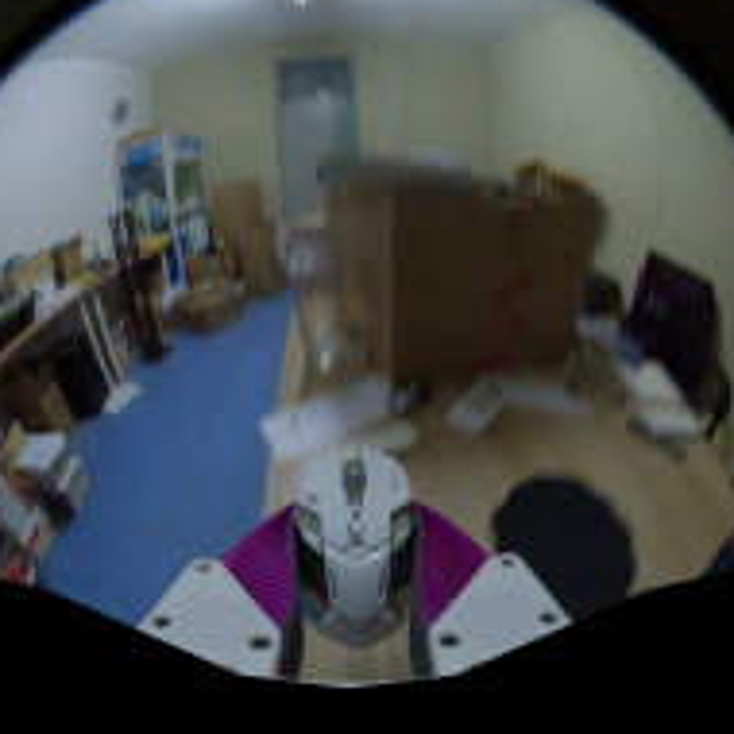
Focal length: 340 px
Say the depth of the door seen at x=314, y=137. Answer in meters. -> 2.901m
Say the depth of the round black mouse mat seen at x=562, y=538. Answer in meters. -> 0.295m
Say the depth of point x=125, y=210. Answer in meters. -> 1.684m
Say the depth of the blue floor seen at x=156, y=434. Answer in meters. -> 1.485m
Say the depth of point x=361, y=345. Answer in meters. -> 0.689m
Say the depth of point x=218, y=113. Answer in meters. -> 2.583m
